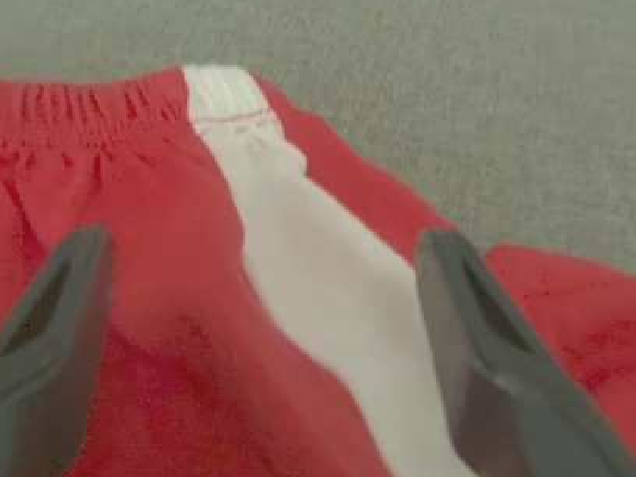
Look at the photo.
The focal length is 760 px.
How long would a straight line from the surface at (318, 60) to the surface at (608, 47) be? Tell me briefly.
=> Just about 8.7 centimeters.
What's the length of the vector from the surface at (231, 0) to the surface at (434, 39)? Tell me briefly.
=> 6.7 centimeters or so.
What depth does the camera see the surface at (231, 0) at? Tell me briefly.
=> The camera is 24.4 centimeters from the surface at (231, 0).
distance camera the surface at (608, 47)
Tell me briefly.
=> Around 23.4 centimeters.
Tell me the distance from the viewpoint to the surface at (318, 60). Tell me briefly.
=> I'd estimate 22.4 centimeters.
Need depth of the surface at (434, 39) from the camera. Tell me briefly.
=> The camera is 23.3 centimeters from the surface at (434, 39).
